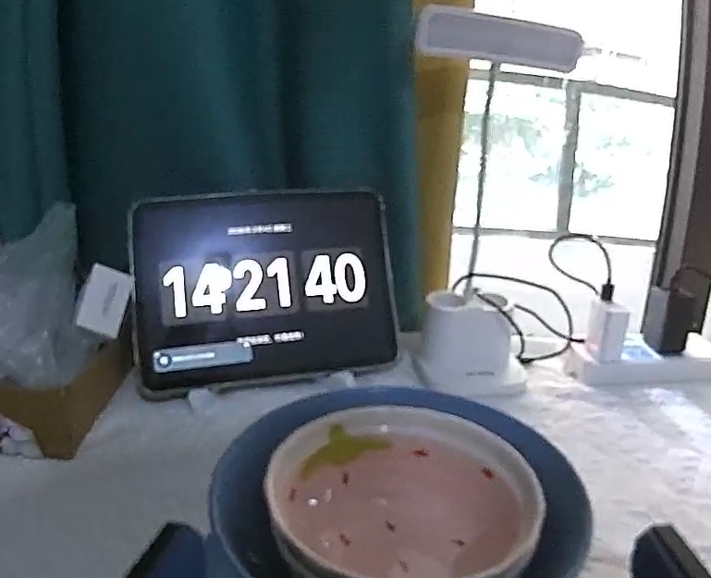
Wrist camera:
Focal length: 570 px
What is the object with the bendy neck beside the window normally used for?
It is a desk lamp, used to light up a work area.
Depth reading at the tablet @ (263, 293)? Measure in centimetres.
52.1
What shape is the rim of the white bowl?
Round
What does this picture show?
A white bowl with small red shapes and a green shape inside sits within a larger blue dish on a white-covered table, in front of a tablet showing the time, a desk lamp and some plugged-in chargers by a window.
